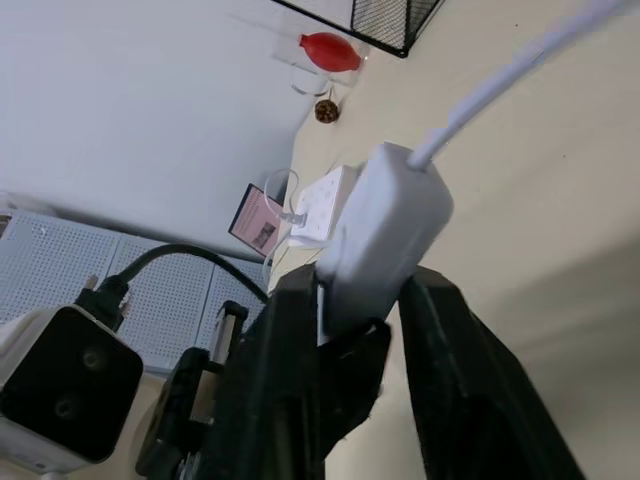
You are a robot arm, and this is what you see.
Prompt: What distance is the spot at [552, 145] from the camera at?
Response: 193 mm or so.

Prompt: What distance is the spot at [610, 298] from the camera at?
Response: 145 mm or so.

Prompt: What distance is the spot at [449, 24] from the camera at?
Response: 338 mm or so.

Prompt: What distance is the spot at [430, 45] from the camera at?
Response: 364 mm or so.

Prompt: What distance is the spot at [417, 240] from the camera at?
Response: 75 mm or so.

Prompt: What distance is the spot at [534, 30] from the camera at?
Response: 229 mm or so.

